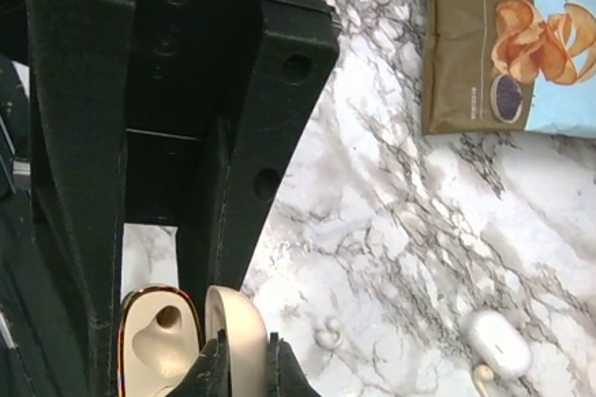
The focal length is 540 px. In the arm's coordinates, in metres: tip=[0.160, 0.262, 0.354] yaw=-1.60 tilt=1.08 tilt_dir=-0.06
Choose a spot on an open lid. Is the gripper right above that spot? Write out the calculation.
Open lid: pixel (239, 359)
Where the gripper would land: (251, 349)
Gap right in the image ~ -0.003 m
Gap up in the image ~ -0.003 m
Image right, in the arm's axes = (cos(yaw), sin(yaw)) = (cos(-1.60), sin(-1.60)) = (-0.029, -1.000)
Image up, in the arm's axes = (-sin(yaw), cos(yaw)) = (1.000, -0.029)
Move = gap right * image right + gap up * image up = -0.003 * (-0.029, -1.000) + (-0.003) * (1.000, -0.029) = (-0.003, 0.003) m
New position = tip + move = (0.160, 0.262) + (-0.003, 0.003) = (0.157, 0.265) m
Length of the move = sqrt((-0.003)**2 + 0.003**2) = 0.004 m
Lined up (within 0.02 m)? 0.004 < 0.02, so yes
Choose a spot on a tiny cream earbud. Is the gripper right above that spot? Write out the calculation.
Tiny cream earbud: pixel (328, 334)
Where the gripper would land: (251, 349)
Gap right in the image ~ 0.074 m
Gap up in the image ~ 0.039 m
Image right, in the arm's axes = (cos(yaw), sin(yaw)) = (cos(-1.60), sin(-1.60)) = (-0.029, -1.000)
Image up, in the arm's axes = (-sin(yaw), cos(yaw)) = (1.000, -0.029)
Move = gap right * image right + gap up * image up = 0.074 * (-0.029, -1.000) + 0.039 * (1.000, -0.029) = (0.037, -0.075) m
New position = tip + move = (0.160, 0.262) + (0.037, -0.075) = (0.197, 0.187) m
Length of the move = sqrt(0.037**2 + (-0.075)**2) = 0.084 m
Lined up (within 0.02 m)? 0.084 >= 0.02, so no
